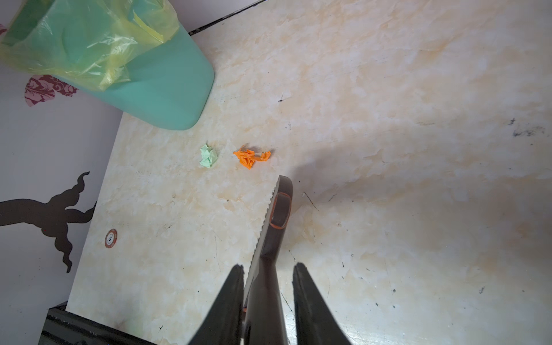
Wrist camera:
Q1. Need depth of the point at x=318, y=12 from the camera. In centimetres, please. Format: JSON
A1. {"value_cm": 40.9}

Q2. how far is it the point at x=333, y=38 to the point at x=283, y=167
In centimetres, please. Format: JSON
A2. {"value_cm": 25.6}

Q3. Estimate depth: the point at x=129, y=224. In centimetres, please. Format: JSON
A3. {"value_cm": 45.4}

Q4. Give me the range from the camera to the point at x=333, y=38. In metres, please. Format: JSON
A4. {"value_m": 0.374}

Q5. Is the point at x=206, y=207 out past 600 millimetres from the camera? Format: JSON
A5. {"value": false}

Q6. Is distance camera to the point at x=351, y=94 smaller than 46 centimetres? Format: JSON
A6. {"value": true}

